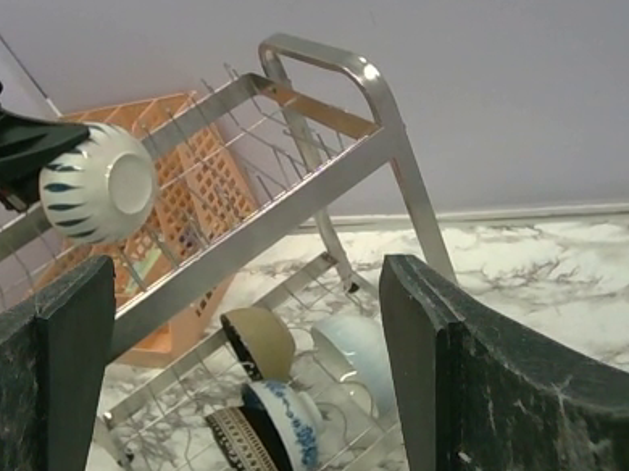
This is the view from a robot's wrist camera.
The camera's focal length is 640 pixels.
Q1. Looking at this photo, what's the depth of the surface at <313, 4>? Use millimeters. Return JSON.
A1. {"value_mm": 802}

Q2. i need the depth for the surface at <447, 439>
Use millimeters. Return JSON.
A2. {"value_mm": 99}

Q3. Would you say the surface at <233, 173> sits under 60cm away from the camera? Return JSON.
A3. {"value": false}

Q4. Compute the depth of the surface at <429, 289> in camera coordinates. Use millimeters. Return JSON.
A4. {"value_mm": 118}

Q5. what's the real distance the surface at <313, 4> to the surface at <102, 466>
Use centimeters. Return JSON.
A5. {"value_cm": 66.6}

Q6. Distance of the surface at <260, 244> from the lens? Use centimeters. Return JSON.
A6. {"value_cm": 47.7}

